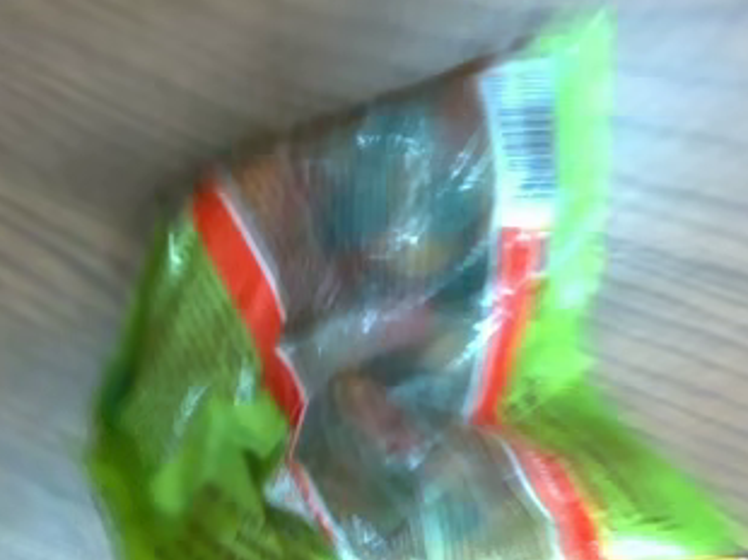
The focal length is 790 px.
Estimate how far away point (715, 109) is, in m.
0.194
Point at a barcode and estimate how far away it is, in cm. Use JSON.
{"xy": [519, 80], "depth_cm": 17.4}
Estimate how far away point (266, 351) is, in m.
0.160
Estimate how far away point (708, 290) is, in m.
0.207
